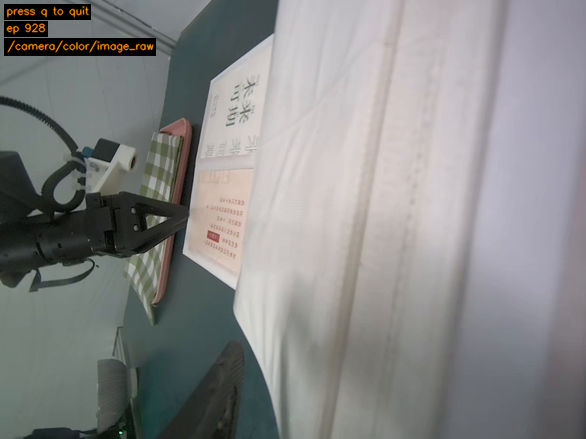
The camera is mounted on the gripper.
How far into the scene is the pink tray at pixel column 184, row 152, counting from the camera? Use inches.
15.7 in

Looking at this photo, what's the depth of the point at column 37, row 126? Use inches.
20.8 in

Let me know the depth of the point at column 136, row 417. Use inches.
17.7 in

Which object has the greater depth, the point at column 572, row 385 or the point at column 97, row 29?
The point at column 97, row 29

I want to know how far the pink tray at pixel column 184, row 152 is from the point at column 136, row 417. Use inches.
17.9 in

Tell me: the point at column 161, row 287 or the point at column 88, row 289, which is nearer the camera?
The point at column 161, row 287

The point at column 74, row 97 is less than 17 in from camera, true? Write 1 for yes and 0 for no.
0

